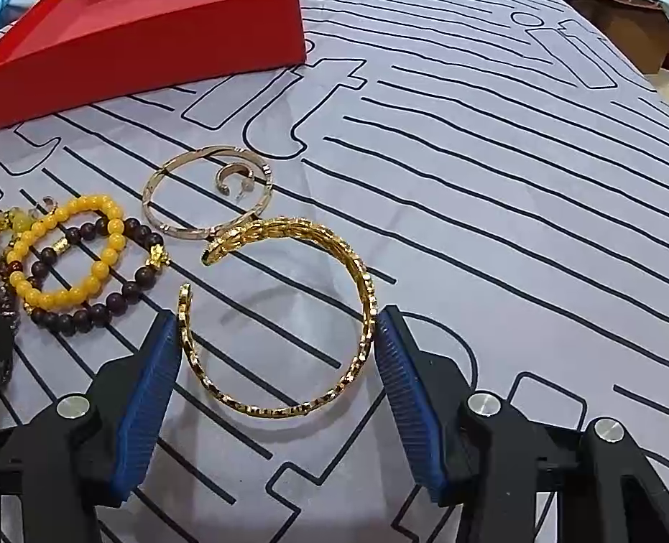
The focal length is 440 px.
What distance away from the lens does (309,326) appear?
15.4cm

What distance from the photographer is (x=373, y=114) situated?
215 millimetres

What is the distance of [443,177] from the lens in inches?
7.38

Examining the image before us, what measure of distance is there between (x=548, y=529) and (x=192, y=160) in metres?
0.217

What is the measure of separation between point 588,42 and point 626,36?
18.01 inches

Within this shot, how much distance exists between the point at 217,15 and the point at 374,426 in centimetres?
21.1

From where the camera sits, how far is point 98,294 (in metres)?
0.166

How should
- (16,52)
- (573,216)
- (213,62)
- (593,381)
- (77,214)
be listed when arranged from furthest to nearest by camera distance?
1. (16,52)
2. (213,62)
3. (77,214)
4. (573,216)
5. (593,381)

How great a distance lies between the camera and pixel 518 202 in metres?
0.177

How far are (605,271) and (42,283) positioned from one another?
9.41 inches

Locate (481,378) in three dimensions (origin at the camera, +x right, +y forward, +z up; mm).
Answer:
(48, 138, -36)

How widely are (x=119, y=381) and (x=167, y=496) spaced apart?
2.43 inches

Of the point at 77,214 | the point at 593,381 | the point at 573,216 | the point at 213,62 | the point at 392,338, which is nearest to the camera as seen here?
the point at 392,338

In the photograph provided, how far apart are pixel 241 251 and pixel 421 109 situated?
11.8cm

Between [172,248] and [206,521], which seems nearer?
[206,521]

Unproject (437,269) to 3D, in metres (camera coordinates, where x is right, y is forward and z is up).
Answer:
(0.038, 0.162, 0.000)

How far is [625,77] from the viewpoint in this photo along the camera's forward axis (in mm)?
225

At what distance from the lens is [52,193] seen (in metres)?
0.202

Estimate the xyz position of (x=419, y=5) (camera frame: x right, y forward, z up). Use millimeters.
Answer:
(70, 288, 197)

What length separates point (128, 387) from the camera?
82 mm

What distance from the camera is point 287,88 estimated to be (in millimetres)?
234
